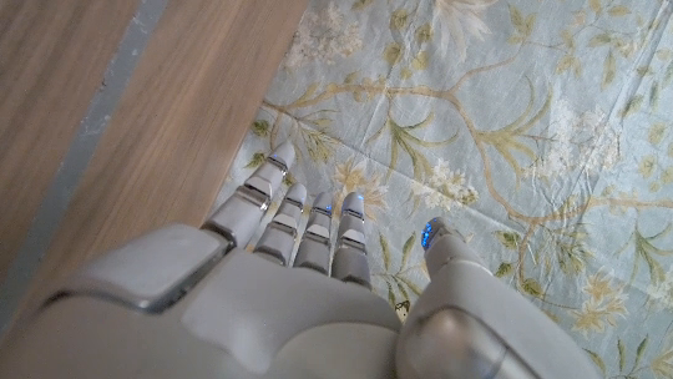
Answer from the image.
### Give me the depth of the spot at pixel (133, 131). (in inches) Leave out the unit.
8.6

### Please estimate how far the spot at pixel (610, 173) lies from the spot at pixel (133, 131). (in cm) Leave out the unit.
62.7

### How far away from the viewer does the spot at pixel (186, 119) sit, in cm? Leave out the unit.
27.7

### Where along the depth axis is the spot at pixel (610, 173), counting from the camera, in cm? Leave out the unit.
44.1

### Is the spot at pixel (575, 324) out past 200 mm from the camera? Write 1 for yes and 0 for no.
1

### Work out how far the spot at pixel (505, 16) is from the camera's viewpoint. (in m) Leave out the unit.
0.435

